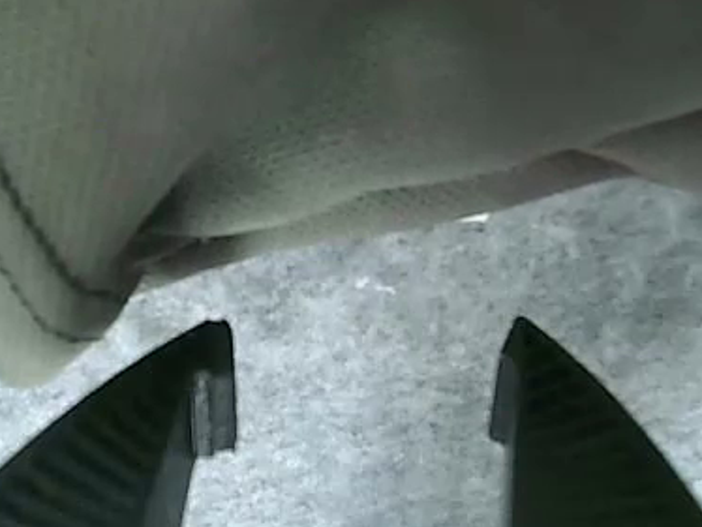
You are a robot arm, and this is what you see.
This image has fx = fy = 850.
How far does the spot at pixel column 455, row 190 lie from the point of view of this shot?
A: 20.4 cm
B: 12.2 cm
B: 12.2 cm
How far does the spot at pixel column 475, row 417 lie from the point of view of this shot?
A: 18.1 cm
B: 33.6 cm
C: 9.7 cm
A: 18.1 cm
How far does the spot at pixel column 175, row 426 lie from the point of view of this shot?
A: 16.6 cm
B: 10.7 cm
B: 10.7 cm
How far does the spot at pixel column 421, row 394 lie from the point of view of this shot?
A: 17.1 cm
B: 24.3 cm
A: 17.1 cm
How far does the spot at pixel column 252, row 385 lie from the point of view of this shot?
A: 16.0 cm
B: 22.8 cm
A: 16.0 cm
